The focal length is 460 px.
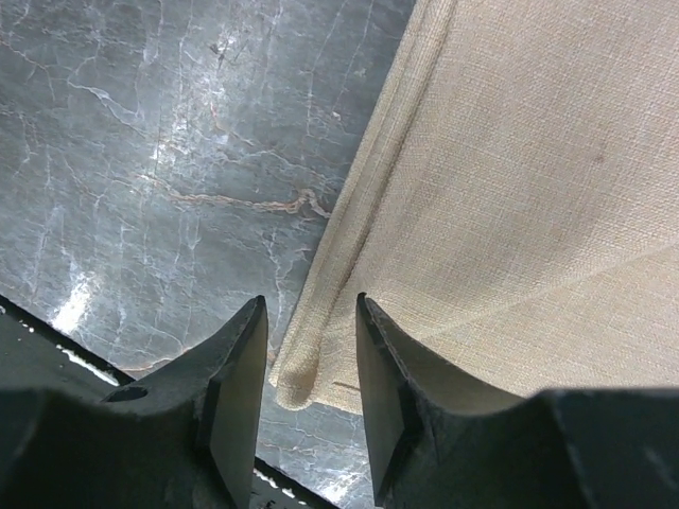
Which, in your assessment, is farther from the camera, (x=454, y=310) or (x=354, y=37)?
(x=454, y=310)

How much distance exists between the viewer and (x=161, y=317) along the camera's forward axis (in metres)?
0.18

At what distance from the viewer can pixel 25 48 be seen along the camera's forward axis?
14.5 centimetres

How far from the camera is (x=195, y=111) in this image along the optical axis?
0.15 meters

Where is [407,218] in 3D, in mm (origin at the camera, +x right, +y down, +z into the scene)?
(23, -12, 160)

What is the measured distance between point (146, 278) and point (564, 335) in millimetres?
160

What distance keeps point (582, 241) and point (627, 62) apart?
0.184 feet

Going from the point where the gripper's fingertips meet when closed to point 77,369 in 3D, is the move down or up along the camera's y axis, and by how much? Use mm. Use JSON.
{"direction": "down", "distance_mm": 32}

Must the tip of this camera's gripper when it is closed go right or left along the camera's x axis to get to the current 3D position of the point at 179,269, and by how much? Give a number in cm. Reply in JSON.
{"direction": "left", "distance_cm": 5.2}

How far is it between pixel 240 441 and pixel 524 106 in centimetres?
12.6

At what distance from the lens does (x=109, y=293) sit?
0.18m

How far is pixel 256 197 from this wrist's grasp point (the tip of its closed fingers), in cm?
4.4

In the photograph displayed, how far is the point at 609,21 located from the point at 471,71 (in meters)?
0.04

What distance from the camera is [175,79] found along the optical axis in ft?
0.48

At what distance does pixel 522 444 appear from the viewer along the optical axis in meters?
0.04

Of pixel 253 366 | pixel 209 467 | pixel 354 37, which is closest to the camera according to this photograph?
pixel 209 467

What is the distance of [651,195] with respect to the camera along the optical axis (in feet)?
0.50

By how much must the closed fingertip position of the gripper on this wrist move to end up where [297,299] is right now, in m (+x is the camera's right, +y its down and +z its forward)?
(-0.007, 0.000, 0.027)

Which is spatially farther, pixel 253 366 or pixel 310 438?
pixel 310 438

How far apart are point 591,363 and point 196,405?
163mm

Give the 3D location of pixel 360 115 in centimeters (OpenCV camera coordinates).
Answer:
(0.7, -4.5, 15.0)

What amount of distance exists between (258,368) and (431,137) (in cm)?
9.0

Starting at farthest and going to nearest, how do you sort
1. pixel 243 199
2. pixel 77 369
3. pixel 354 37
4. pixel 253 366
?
pixel 77 369 > pixel 243 199 > pixel 354 37 > pixel 253 366

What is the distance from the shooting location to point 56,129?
0.15 meters

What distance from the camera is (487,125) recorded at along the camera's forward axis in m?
0.15

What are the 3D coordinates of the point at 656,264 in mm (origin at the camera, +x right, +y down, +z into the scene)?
(109, 3, 163)

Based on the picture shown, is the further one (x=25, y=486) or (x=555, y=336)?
(x=555, y=336)
